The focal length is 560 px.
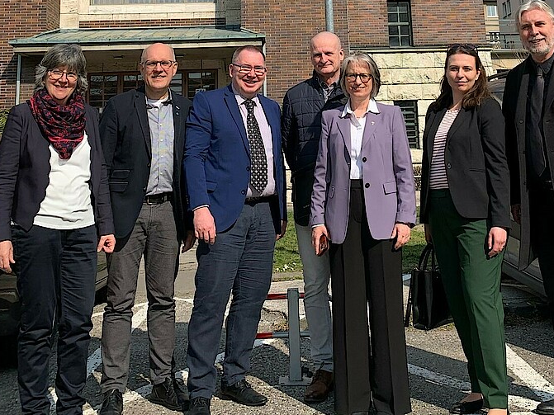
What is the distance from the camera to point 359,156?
3284 millimetres

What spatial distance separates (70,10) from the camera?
61.5ft

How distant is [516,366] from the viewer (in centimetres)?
398

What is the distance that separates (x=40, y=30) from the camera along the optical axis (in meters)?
17.5

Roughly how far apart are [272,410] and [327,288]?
87 centimetres

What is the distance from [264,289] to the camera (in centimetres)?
365

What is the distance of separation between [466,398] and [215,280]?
167 centimetres

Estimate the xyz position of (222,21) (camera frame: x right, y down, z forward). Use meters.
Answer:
(-1.78, -6.12, 18.70)

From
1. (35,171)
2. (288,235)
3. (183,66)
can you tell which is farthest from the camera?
(183,66)

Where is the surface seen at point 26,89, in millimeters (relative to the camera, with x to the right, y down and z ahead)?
(-7389, -3484, 17075)

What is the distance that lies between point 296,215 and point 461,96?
1.28m

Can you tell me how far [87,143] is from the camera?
3.28m

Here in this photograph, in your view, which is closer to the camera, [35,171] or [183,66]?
[35,171]

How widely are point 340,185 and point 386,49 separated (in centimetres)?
1640

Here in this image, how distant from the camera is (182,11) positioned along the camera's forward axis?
18.8 meters

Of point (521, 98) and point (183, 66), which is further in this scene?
point (183, 66)

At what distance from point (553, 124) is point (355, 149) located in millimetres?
1165

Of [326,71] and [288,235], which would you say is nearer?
[326,71]

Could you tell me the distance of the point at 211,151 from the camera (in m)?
3.49

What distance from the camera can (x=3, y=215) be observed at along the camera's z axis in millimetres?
2980

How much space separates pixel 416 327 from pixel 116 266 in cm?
189

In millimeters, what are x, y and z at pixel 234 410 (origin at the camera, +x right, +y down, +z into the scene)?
(-262, 1247, 3461)

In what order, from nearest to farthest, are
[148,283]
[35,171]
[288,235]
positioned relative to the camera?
[35,171] < [148,283] < [288,235]
